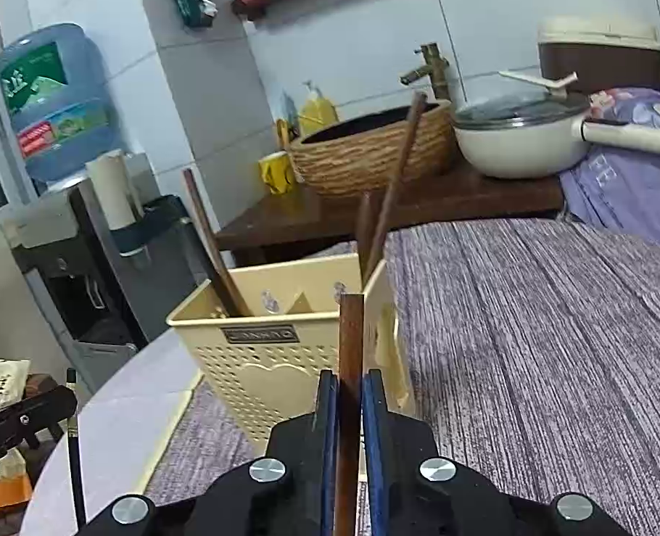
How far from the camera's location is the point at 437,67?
1022 millimetres

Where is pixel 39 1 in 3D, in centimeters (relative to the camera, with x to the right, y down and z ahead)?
(-90.5, -81.6, 97.3)

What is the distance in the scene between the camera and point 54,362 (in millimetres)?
1110

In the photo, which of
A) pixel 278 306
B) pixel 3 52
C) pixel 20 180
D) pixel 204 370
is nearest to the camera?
pixel 204 370

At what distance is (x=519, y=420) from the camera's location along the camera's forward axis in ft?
1.005

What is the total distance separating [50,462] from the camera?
422mm

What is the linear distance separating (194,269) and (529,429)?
42.29 inches

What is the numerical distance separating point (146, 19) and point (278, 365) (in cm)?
99.9

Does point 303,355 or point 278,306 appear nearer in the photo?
point 303,355

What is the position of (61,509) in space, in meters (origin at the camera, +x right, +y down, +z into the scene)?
(-0.276, 0.245, 0.345)

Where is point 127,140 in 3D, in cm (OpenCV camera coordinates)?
(-55.2, -34.4, 109.0)

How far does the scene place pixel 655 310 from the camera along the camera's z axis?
0.344 metres

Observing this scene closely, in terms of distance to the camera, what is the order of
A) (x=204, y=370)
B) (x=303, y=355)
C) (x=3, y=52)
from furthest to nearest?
(x=3, y=52)
(x=204, y=370)
(x=303, y=355)

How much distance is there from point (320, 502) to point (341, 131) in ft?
3.718

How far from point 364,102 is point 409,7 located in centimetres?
30.9

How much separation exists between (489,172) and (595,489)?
2.197ft

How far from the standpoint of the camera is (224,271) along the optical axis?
1.093 ft

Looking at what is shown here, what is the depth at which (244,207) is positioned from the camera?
119.6 centimetres

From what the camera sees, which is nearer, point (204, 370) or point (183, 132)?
point (204, 370)

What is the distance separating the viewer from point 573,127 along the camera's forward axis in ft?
2.173

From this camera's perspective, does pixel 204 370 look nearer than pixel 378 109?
Yes

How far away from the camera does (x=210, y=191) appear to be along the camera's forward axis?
3.571 feet

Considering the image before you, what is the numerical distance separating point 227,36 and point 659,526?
1.377 meters
